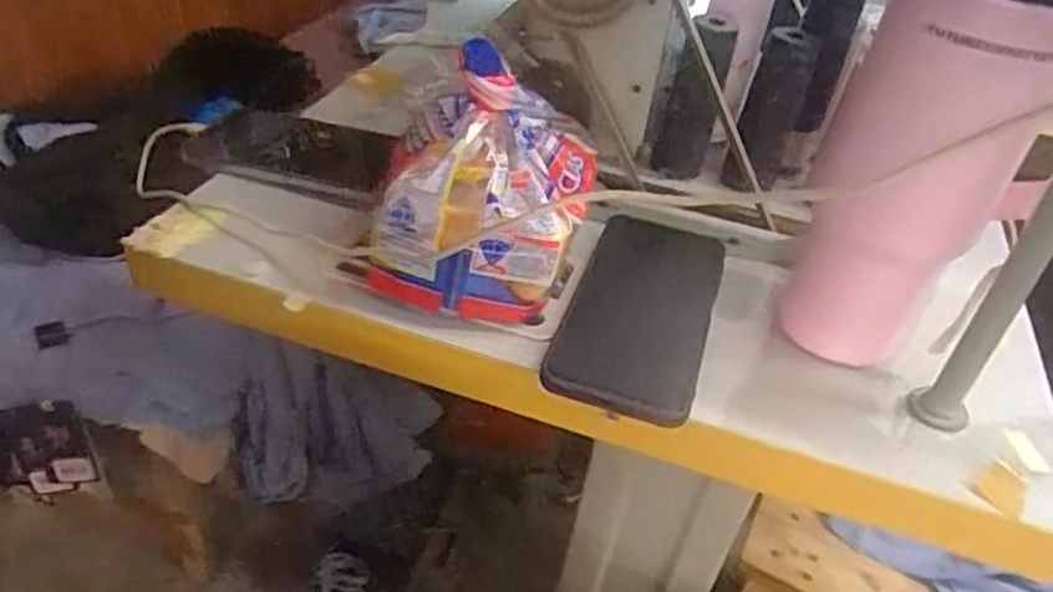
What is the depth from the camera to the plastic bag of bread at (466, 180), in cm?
43.4
